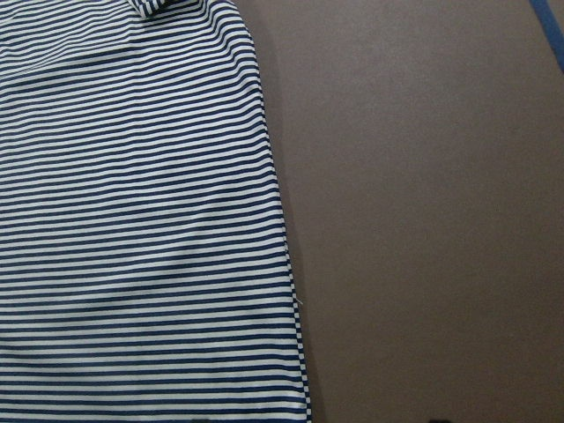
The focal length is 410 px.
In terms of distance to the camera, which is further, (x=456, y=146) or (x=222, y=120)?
(x=222, y=120)

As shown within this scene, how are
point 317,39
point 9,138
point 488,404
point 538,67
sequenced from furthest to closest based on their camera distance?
point 9,138 > point 317,39 > point 538,67 > point 488,404

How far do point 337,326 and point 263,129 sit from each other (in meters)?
0.14

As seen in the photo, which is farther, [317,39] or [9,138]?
[9,138]

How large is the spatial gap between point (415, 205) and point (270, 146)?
0.354 ft

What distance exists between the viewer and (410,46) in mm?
287

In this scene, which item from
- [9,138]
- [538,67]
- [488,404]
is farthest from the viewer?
[9,138]

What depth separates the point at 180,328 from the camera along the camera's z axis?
0.901 feet

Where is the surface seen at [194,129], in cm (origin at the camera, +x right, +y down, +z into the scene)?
(-6.7, -6.1, 30.7)

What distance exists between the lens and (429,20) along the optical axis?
28.8cm

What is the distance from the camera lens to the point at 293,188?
28.3cm

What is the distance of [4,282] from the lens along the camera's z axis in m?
0.31

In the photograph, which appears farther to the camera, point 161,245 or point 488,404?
point 161,245

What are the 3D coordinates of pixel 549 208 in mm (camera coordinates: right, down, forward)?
(161, -1, 245)

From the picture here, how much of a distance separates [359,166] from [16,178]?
274 mm

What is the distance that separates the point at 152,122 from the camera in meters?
0.32

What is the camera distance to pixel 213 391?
260mm

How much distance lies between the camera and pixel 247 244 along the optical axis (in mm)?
277

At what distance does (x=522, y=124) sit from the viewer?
0.850 feet

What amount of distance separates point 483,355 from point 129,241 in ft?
0.80

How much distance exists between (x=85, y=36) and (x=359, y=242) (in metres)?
0.29

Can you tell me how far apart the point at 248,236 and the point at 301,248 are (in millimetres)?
37

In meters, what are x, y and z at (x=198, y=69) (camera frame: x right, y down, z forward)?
(-0.065, -0.109, 0.315)
